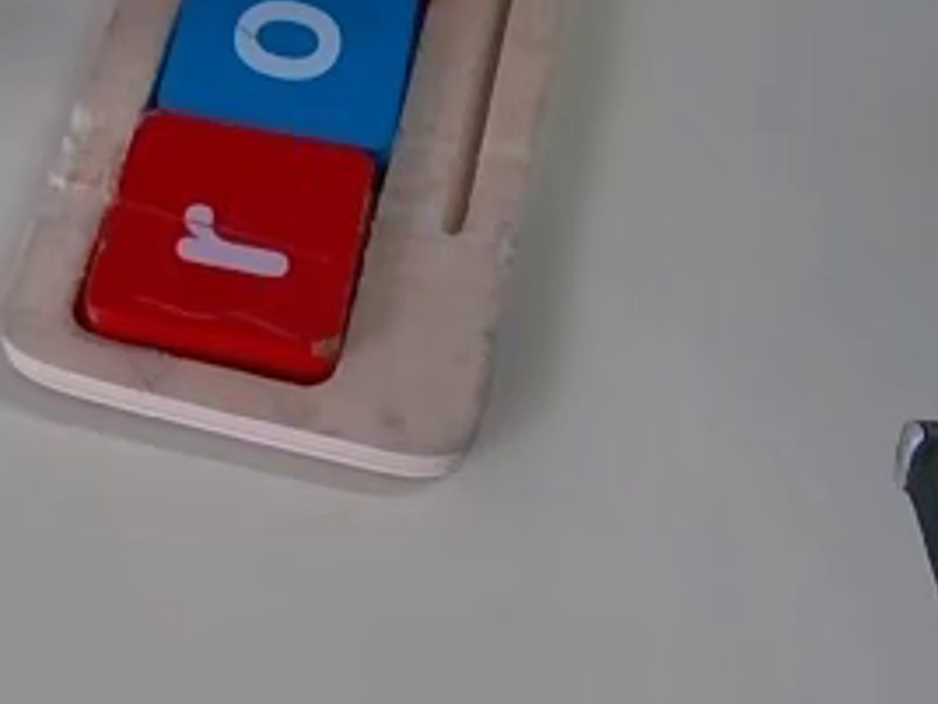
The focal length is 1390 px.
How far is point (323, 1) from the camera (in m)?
0.186
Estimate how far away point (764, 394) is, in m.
0.174
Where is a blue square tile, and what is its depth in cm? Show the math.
Location: (288, 43)
Edge pixels: (179, 15), (407, 68)
Span in the image = √((407 − 179)² + (68 − 15)²) = 234 px
Physical span ≈ 3.1 cm
Distance from the camera = focal length × physical span / span in the image = 1390 × 3.1 / 234 = 18.4 cm
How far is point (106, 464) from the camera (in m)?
0.162
